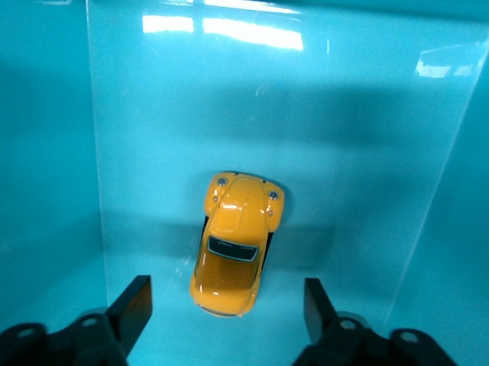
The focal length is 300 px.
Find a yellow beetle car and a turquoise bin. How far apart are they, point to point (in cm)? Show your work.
Yellow beetle car: at (243, 205), depth ≈ 18.0 cm
Turquoise bin: at (350, 102), depth ≈ 17.4 cm
Gap across the image ≈ 8.8 cm
Depth gap = 18.0 - 17.4 = 0.6 cm
Distance = sqrt(gap across the image^2 + depth gap^2) = sqrt(8.8^2 + 0.6^2) = 8.8 cm
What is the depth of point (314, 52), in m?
0.167
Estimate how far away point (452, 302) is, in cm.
16.2
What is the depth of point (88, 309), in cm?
22.3
